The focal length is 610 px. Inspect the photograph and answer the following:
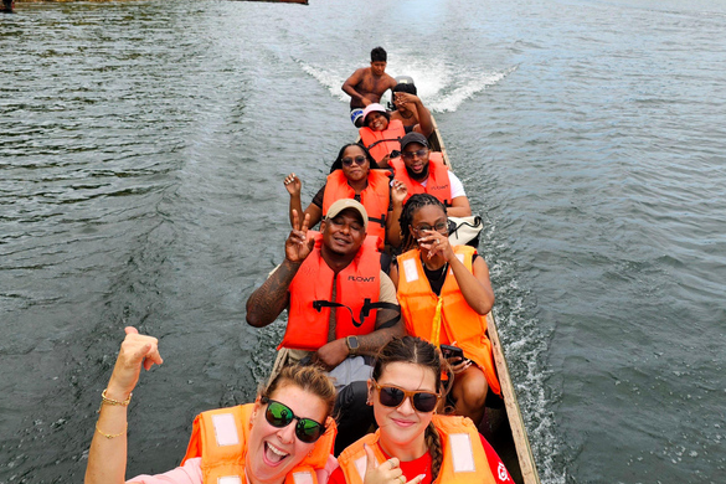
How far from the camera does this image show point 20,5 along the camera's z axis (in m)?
26.8

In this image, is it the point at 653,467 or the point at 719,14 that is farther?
the point at 719,14

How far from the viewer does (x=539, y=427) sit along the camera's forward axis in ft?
16.5

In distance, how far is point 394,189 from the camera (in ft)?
16.3

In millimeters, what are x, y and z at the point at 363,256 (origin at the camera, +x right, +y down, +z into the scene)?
(0, 92, 4040)

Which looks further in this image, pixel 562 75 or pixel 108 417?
pixel 562 75

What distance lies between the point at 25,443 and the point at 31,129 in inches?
322

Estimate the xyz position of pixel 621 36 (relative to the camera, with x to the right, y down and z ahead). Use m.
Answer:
(11.76, -9.36, 27.63)

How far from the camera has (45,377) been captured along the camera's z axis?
5277 millimetres

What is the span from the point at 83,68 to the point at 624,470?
16.0 metres

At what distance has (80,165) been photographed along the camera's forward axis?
379 inches

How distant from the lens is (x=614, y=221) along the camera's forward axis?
886cm

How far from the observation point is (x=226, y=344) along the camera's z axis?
583 cm

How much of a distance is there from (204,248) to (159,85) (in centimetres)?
920

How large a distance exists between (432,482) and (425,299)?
1607 millimetres

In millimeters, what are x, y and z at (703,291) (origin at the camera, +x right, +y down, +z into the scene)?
(3913, 560, 7082)

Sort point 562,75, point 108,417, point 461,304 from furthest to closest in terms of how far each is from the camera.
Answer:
point 562,75, point 461,304, point 108,417

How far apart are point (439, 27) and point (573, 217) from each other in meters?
22.8

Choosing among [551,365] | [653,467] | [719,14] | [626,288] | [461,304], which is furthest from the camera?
[719,14]

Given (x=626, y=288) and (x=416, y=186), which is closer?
(x=416, y=186)

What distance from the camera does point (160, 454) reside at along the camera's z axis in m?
4.57

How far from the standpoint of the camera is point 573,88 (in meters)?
17.0

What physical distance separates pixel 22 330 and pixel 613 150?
10458 millimetres
